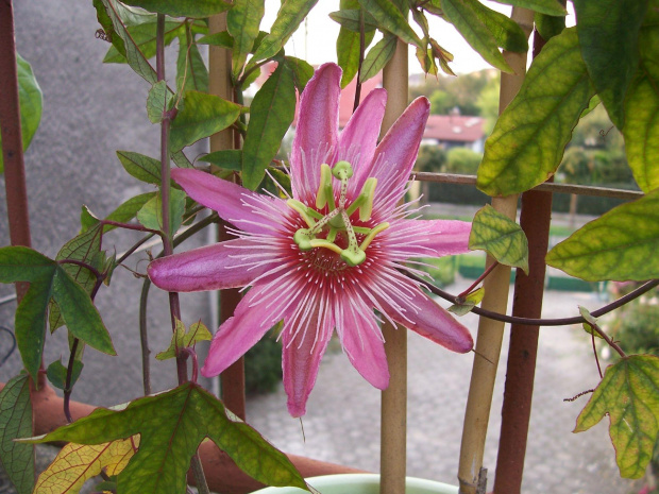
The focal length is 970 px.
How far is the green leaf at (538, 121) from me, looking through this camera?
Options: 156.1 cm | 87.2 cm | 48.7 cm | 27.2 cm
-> 27.2 cm
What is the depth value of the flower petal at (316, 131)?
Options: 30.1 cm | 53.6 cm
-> 30.1 cm
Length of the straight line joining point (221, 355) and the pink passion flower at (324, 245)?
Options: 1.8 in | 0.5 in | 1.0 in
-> 1.8 in
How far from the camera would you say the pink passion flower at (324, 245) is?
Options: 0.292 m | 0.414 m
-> 0.292 m
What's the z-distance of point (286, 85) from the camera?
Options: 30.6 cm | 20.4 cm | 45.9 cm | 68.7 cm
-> 30.6 cm
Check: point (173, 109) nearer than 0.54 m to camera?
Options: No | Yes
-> Yes
